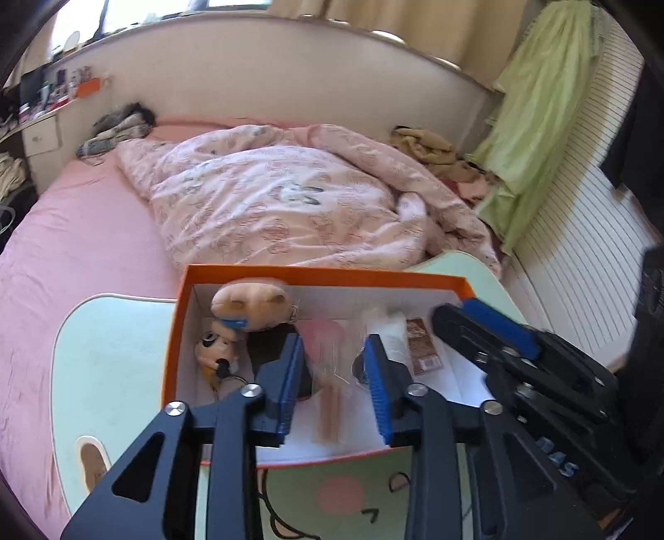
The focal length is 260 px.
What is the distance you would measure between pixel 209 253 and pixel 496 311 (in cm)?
38.0

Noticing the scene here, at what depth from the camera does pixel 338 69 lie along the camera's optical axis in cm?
81.8

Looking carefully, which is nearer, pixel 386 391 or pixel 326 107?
pixel 386 391

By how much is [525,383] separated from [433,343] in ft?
0.53

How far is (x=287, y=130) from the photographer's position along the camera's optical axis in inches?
25.78

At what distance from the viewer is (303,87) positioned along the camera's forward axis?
2.893ft

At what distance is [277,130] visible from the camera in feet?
2.04

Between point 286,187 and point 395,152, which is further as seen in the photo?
point 395,152

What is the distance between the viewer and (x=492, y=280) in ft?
1.16

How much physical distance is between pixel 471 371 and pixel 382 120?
115.5 cm

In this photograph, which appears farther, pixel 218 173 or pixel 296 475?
pixel 218 173

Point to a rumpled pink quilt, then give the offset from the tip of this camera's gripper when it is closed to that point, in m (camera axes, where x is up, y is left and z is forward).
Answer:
(282,199), offset (0.147, 0.071, 0.220)

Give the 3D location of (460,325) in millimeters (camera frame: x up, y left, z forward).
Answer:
(-24, -63, 112)

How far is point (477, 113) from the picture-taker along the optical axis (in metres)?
0.92

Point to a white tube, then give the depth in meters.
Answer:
(392, 336), 0.198 meters

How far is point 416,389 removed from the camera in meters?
0.08

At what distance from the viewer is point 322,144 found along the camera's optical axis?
0.47m

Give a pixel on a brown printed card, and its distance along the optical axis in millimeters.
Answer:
[423, 344], 217 millimeters

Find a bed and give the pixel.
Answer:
(74,249)

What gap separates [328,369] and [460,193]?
0.81m

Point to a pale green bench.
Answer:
(115,332)

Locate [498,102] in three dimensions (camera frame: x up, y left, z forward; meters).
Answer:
(0.863, -0.823, 0.832)
